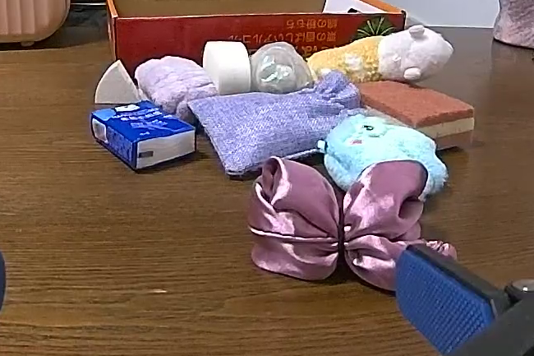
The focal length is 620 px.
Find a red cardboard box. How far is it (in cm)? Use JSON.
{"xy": [153, 22], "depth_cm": 62.0}
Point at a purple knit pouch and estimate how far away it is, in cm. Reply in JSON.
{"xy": [248, 130], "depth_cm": 45.1}
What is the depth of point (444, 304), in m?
0.115
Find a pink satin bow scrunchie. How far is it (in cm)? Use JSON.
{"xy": [308, 226], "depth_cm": 31.0}
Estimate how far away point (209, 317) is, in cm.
29.0
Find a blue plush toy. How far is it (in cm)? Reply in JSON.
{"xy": [362, 141], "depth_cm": 40.9}
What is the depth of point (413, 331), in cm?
27.4
